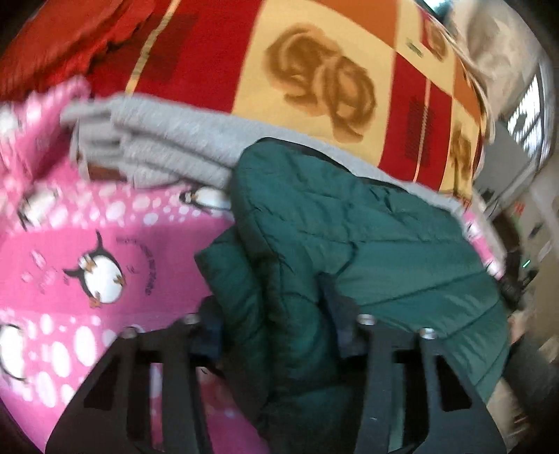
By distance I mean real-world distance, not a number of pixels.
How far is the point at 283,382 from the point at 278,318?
31mm

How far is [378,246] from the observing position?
15.9 cm

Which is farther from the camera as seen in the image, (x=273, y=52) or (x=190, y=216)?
(x=273, y=52)

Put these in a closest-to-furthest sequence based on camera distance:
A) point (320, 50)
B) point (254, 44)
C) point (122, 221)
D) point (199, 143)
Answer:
point (122, 221)
point (199, 143)
point (254, 44)
point (320, 50)

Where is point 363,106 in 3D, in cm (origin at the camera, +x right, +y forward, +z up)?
(14.7, 30.0, 20.7)

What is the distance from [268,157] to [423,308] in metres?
0.180

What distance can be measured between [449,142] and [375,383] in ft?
2.139

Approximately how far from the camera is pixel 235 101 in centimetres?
23.5

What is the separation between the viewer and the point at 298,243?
12.8 centimetres

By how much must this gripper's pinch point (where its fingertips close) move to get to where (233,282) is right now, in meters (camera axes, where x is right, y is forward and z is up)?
(-0.024, -0.016, 0.006)

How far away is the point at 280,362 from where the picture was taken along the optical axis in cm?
8.3

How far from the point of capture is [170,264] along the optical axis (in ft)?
0.433

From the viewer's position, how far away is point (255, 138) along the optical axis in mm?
217

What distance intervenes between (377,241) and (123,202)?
217 mm

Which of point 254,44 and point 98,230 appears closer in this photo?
point 98,230

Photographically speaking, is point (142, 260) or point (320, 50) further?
point (320, 50)

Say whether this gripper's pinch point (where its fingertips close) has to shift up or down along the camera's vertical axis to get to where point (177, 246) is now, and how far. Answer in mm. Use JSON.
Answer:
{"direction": "up", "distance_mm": 22}

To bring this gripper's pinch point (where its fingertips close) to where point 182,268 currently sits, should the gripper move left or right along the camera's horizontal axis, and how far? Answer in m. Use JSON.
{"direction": "left", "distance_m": 0.063}

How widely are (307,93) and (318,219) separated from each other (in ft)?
0.717

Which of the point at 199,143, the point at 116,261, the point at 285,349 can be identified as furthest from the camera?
the point at 199,143

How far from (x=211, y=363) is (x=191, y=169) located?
0.159 m

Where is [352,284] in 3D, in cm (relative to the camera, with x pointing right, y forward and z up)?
(5.2, 13.8, -3.8)

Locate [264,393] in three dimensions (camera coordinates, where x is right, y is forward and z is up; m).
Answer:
(-0.006, 0.077, -0.075)

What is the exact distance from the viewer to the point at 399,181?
0.378 metres

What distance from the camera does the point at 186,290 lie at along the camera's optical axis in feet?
0.407

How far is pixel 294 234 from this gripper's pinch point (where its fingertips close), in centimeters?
3.3

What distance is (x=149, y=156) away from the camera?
15.4cm
